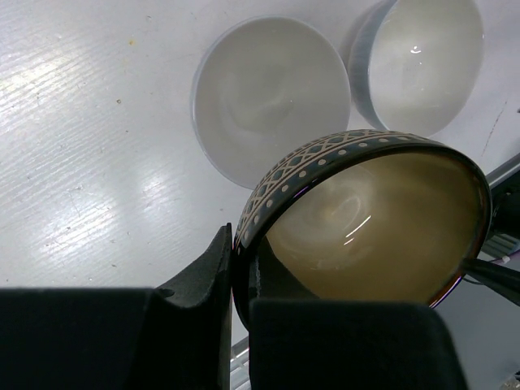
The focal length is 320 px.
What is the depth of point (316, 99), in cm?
25.0
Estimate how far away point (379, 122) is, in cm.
25.4
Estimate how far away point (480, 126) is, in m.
0.382
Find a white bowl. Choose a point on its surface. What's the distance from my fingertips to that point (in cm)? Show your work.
Where the fingertips would meet: at (246, 234), depth: about 14.9 cm
White bowl: at (271, 91), depth: about 27.3 cm
Ahead = object depth - fingertip depth = 27.3 - 14.9 = 12.4 cm
Right of the fingertips: about 1.7 cm
Down from the fingertips: about -10.9 cm
Distance = sqrt(ahead^2 + right^2 + down^2) = sqrt(12.4^2 + 1.7^2 + (-10.9)^2) = 16.6 cm
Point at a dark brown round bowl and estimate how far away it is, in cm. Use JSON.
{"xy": [425, 197], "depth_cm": 15.3}
